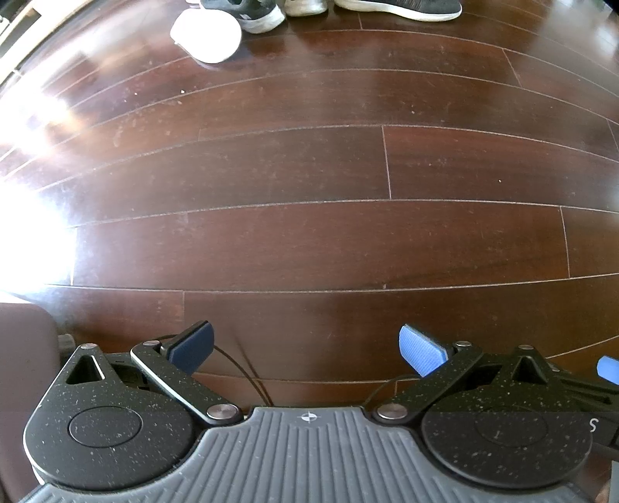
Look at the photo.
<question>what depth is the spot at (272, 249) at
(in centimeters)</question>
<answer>roughly 38.8 cm</answer>
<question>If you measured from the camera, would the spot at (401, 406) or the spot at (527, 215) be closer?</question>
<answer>the spot at (401, 406)</answer>
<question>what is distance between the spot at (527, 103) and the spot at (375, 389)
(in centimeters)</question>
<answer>roughly 55.7 cm</answer>
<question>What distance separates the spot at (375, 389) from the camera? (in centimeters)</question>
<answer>roughly 35.2 cm</answer>
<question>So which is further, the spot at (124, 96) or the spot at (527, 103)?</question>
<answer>the spot at (124, 96)</answer>
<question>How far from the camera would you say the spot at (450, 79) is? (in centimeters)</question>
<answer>roughly 37.7 cm</answer>
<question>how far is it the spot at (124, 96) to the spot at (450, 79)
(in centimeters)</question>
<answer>roughly 66.4 cm</answer>
